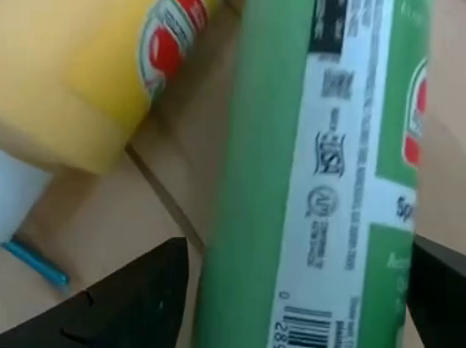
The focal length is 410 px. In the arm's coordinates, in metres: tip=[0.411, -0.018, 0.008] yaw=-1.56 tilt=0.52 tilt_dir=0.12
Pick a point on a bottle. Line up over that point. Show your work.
Bottle: at (304, 286)
Going straight down, the gripper lands at: (303, 257)
Error right in the image ≈ -0.001 m
Error up in the image ≈ -0.005 m
Image right, in the arm's axes = (cos(yaw), sin(yaw)) = (cos(-1.56), sin(-1.56)) = (0.011, -1.000)
Image up, in the arm's axes = (-sin(yaw), cos(yaw)) = (1.000, 0.011)
Move = error right · image right + error up · image up = -0.001 · (0.011, -1.000) + (-0.005) · (1.000, 0.011) = (-0.005, 0.001) m
New position = tip + move = (0.411, -0.018) + (-0.005, 0.001) = (0.406, -0.017) m
Distance to move = √((-0.005)² + 0.001²) = 0.005 m
Lined up before moving (within 0.02 m)? 0.005 < 0.02, so yes
